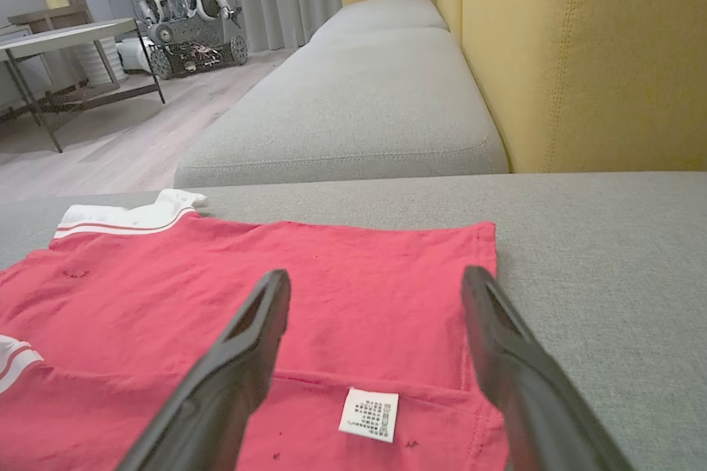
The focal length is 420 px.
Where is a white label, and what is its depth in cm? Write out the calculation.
Pixel: (366, 421)
Edges: (342, 412), (395, 418)
Size in pixels = sqrt((395 - 342)^2 + (418 - 412)^2) = 53 px
Actual size ≈ 2.6 cm
Distance = focal length * actual size / size in pixels = 420 * 2.6 / 53 = 20.6 cm
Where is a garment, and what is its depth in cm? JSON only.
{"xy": [29, 384], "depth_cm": 25.1}
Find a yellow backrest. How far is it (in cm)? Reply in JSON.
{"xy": [639, 3], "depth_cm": 45.9}
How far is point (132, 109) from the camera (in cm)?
244.1
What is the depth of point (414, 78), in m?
0.87
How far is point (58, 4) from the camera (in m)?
2.63
